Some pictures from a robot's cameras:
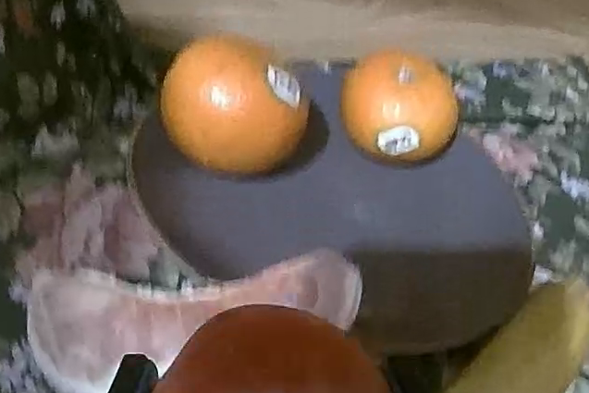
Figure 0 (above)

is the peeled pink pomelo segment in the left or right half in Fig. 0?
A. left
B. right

A. left

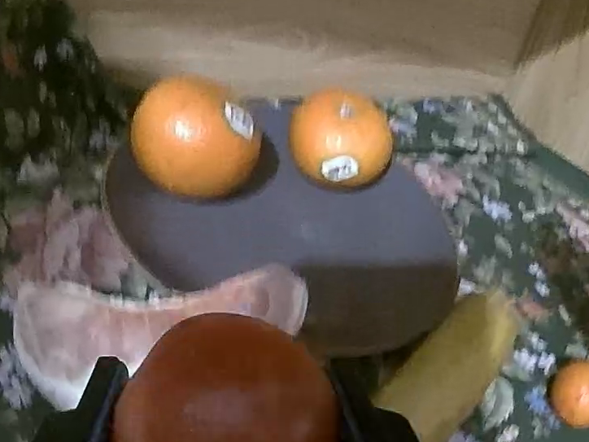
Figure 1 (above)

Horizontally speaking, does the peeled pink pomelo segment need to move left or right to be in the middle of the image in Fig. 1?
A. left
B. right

B. right

